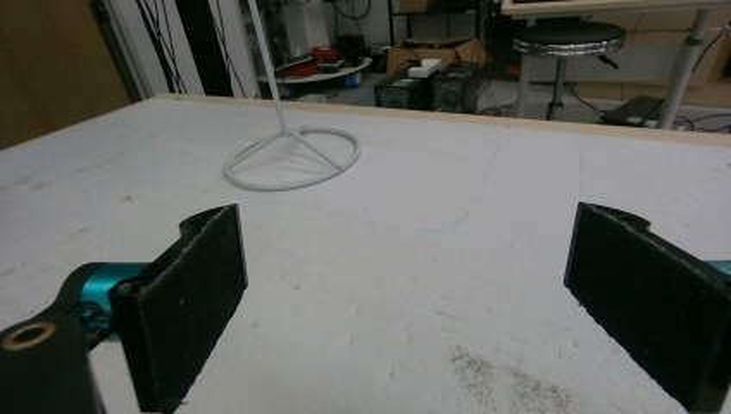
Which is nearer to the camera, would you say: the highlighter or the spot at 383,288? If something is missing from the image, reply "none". none
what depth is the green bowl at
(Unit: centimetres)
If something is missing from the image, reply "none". none
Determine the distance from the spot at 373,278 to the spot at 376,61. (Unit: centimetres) Around 310.8 cm.
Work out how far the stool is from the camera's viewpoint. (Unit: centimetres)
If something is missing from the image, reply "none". Depth: 109.3 cm.
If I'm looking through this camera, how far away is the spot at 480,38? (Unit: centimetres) The spot at 480,38 sits about 257.6 cm away.
